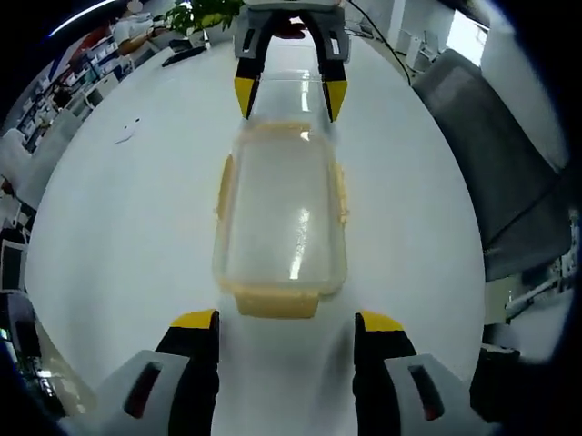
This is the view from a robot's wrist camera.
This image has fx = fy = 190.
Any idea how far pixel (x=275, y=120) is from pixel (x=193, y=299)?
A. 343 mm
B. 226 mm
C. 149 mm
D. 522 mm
B

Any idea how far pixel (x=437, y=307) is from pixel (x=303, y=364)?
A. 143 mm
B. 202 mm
A

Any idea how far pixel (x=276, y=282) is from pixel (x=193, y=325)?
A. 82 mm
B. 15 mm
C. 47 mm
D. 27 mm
A

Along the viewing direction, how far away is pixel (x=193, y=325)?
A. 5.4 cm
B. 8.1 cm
B

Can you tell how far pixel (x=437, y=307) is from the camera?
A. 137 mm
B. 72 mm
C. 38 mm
A

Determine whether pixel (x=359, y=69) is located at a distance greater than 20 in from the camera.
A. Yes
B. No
B

